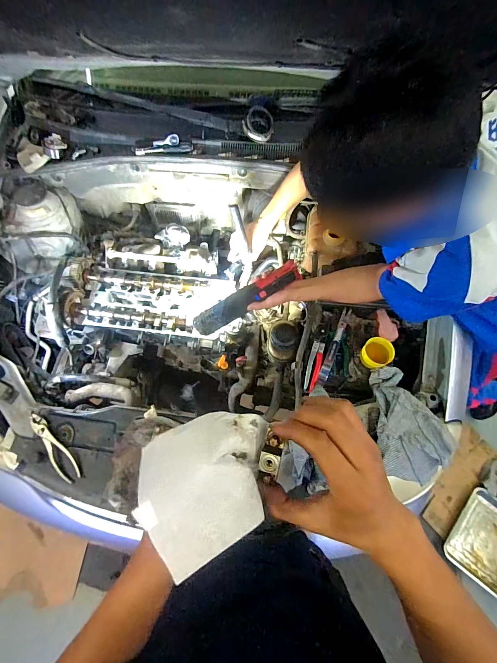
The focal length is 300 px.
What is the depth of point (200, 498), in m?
0.25
